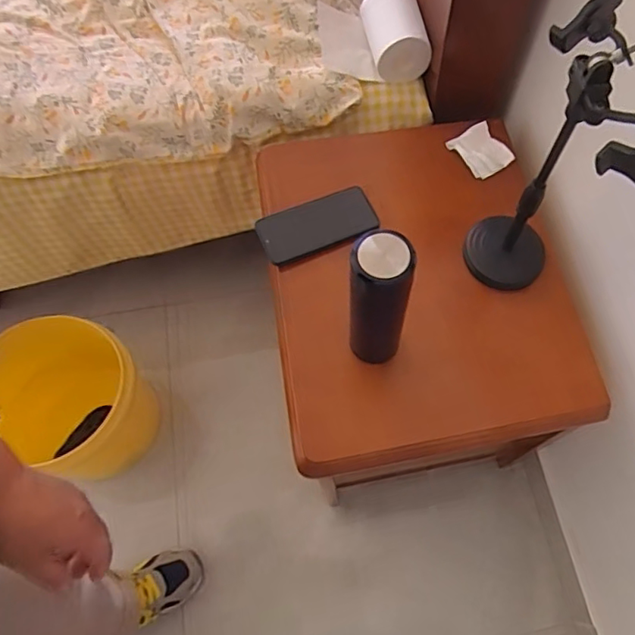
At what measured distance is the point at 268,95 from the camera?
82.1cm

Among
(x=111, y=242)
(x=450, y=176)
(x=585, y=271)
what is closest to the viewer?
(x=450, y=176)

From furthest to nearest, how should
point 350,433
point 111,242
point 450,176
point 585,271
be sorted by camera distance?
point 111,242, point 585,271, point 450,176, point 350,433

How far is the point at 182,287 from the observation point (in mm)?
1249

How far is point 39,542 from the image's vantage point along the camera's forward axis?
0.451 metres

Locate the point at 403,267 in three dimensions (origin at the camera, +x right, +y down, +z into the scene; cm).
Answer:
(8.0, -4.7, 50.0)

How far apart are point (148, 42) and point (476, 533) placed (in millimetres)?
1048

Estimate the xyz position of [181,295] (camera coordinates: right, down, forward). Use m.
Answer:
(-0.291, -0.051, 1.252)

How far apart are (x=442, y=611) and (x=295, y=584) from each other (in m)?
0.278

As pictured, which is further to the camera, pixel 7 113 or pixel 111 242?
pixel 111 242

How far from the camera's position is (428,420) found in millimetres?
655

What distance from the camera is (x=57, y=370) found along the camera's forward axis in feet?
3.801

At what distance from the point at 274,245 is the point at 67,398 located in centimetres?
67.0

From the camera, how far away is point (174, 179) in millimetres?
920

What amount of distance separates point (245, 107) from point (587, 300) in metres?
0.684

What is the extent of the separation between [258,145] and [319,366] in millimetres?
389

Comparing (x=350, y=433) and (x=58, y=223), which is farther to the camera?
(x=58, y=223)

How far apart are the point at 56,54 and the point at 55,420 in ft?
2.260

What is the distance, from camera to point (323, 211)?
0.744 metres

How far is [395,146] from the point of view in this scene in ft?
2.700

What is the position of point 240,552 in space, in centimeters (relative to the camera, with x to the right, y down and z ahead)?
(-14.1, 44.8, 109.9)

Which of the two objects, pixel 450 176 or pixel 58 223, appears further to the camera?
pixel 58 223

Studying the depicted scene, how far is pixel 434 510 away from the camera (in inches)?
43.57
